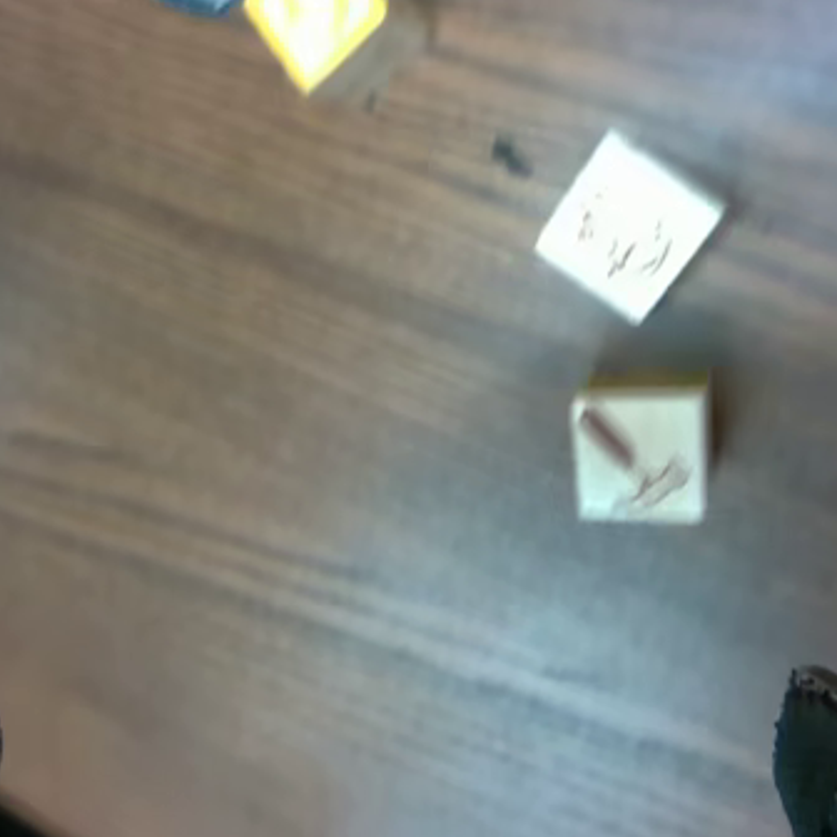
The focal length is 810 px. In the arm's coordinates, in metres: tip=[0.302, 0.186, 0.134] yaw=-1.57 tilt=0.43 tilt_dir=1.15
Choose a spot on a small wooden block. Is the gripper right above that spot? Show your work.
Small wooden block: at (335, 16)
Going straight down, the gripper lands at: (563, 448)
Gap right in the image: about -0.060 m
Gap up in the image: about 0.100 m
Image right, in the arm's axes = (cos(yaw), sin(yaw)) = (cos(-1.57), sin(-1.57)) = (0.001, -1.000)
Image up, in the arm's axes = (-sin(yaw), cos(yaw)) = (1.000, 0.001)
Move = gap right * image right + gap up * image up = -0.060 * (0.001, -1.000) + 0.100 * (1.000, 0.001) = (0.100, 0.060) m
Target = tip + move = (0.302, 0.186) + (0.100, 0.060) = (0.402, 0.246) m
Length of the move = sqrt(0.100^2 + 0.060^2) = 0.117 m
Lined up (within 0.02 m)? 0.117 >= 0.02, so no
